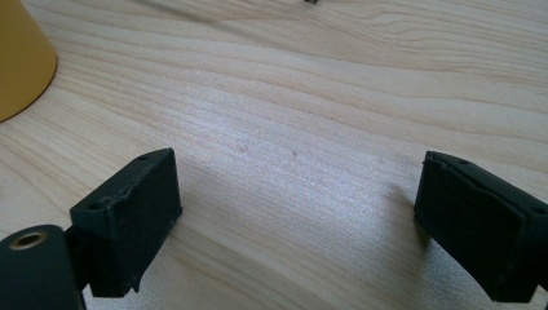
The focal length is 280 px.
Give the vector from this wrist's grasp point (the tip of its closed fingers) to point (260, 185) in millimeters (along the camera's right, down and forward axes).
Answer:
(-14, 5, -8)

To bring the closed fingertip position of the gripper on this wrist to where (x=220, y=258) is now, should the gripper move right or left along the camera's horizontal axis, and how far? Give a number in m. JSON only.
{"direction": "left", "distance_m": 0.026}

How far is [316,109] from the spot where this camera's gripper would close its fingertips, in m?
0.029

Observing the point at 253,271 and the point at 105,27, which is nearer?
the point at 253,271

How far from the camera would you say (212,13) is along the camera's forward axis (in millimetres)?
146

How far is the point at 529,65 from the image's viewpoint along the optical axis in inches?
5.19

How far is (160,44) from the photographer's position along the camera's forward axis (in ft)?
0.447

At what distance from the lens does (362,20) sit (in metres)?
0.145

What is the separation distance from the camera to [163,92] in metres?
0.124

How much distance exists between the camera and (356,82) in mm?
127

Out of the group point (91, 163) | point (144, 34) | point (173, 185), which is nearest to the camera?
point (173, 185)

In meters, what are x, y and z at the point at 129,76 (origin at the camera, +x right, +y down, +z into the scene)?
(-0.065, -0.036, 0.127)

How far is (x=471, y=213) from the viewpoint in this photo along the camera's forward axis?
0.228ft

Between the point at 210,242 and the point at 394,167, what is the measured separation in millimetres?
74

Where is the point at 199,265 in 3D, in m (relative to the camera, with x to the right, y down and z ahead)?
(-0.024, 0.036, 0.092)

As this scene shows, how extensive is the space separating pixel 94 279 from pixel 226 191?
5.0cm

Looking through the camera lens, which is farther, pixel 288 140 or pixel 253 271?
pixel 288 140

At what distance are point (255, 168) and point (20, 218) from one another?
84 millimetres

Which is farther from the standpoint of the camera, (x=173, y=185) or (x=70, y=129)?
(x=70, y=129)

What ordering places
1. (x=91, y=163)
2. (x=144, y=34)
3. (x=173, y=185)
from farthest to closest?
(x=144, y=34) → (x=91, y=163) → (x=173, y=185)

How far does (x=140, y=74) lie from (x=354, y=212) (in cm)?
11.0

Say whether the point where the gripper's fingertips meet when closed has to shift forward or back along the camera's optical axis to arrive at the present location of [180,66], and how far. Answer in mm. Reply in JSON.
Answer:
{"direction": "forward", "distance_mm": 18}

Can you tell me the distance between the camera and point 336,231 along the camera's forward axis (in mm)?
97

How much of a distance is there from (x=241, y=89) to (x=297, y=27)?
0.157 ft

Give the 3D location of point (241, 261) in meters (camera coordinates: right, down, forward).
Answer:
(-0.011, 0.035, 0.093)

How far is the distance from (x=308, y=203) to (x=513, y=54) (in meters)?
0.127

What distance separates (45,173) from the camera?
0.106 m
